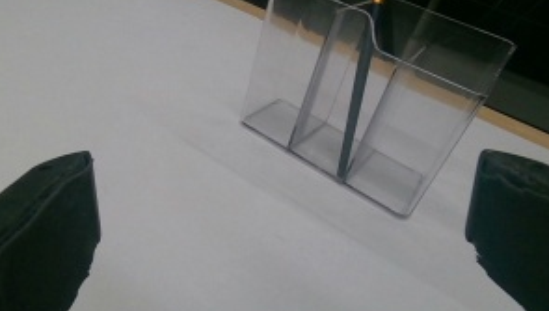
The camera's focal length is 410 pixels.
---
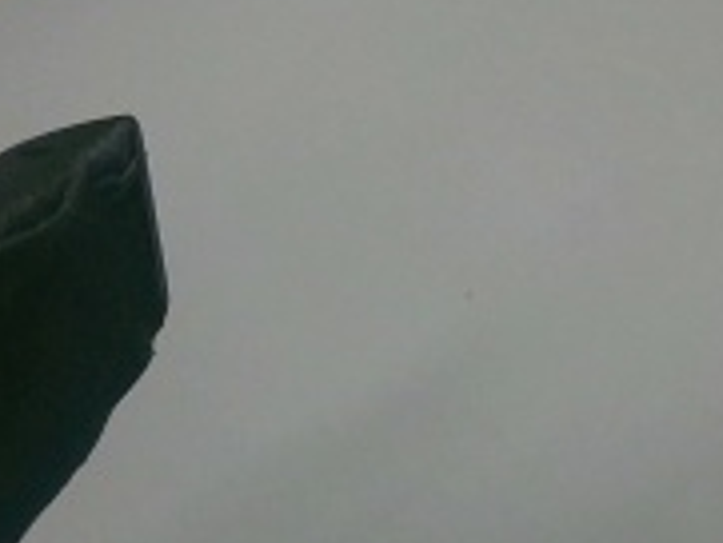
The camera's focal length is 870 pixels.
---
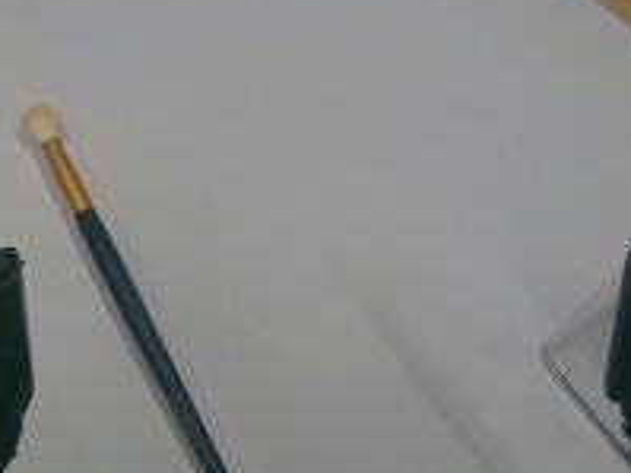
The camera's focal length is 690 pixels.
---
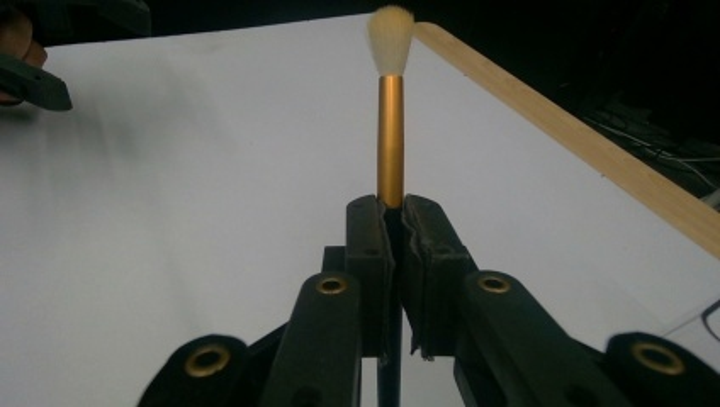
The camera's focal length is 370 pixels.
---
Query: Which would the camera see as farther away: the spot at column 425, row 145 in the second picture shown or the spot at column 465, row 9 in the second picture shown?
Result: spot at column 465, row 9 in the second picture shown
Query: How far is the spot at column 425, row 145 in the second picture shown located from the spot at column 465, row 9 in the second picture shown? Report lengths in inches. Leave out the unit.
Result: 3.2
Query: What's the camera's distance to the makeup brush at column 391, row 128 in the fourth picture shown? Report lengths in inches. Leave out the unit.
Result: 3.5
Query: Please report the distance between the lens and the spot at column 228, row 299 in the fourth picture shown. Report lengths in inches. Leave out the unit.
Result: 9.1
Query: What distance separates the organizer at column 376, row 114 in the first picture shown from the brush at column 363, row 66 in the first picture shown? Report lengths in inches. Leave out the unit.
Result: 1.1
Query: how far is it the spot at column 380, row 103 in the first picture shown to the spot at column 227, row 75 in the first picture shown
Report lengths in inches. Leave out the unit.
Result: 6.3
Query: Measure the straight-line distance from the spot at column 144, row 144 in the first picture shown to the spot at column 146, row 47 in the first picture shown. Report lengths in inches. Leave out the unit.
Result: 5.6
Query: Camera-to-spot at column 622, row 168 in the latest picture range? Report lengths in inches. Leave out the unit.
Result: 15.6
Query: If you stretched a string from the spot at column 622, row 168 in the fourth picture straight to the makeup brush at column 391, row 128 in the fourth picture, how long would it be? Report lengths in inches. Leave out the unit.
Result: 16.3
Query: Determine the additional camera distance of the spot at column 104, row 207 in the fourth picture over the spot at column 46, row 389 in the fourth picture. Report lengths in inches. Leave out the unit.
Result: 3.1
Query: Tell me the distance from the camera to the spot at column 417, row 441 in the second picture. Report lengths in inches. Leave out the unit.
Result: 7.1
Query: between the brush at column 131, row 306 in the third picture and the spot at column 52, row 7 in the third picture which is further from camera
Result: spot at column 52, row 7 in the third picture
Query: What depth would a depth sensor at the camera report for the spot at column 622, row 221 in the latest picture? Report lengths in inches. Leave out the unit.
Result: 12.4
